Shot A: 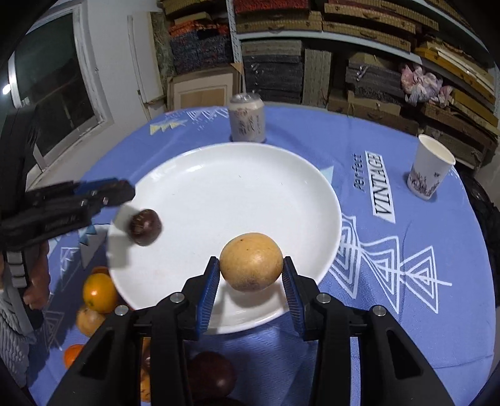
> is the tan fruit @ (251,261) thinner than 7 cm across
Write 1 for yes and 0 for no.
1
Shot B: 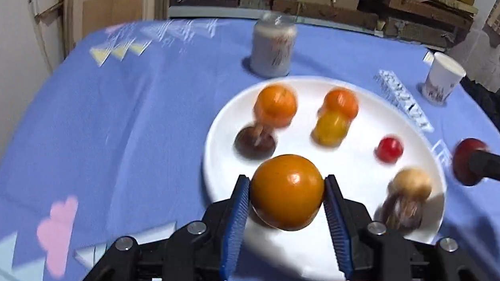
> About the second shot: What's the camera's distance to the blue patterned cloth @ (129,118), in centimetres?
26.6 cm
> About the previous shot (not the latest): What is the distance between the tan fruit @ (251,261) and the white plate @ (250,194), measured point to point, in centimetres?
14.6 cm
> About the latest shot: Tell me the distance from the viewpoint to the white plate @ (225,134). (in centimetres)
24.7 cm
